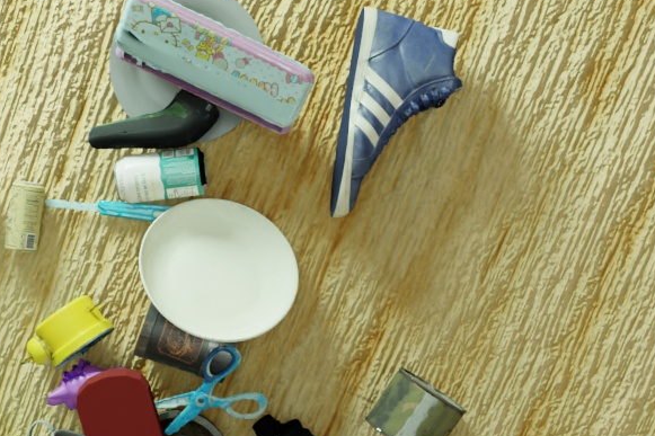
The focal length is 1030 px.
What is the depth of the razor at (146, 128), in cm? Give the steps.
Edges: (97, 148), (210, 102)
Real span across the line of sight ≈ 13.7 cm
Span in pixels = √((210 − 97)² + (148 − 102)²) = 122 px
Depth = focal length × real span ÷ span in pixels = 1030 × 13.7 ÷ 122 = 115.7 cm
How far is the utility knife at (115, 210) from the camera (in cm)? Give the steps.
Edges: (45, 202), (162, 213)
Real span across the line of sight ≈ 13.7 cm
Span in pixels = √((162 − 45)² + (213 − 202)²) = 118 px
Depth = focal length × real span ÷ span in pixels = 1030 × 13.7 ÷ 118 = 119.6 cm
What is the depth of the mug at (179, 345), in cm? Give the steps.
Edges: (144, 320), (236, 365)
Real span across the line of sight ≈ 11.8 cm
Span in pixels = √((236 − 144)² + (365 − 320)²) = 102 px
Depth = focal length × real span ÷ span in pixels = 1030 × 11.8 ÷ 102 = 119.2 cm
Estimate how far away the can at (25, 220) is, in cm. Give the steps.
Edges: (29, 181), (17, 250)
Real span across the line of sight ≈ 8.2 cm
Span in pixels = √((29 − 17)² + (250 − 181)²) = 70 px
Depth = focal length × real span ÷ span in pixels = 1030 × 8.2 ÷ 70 = 120.7 cm
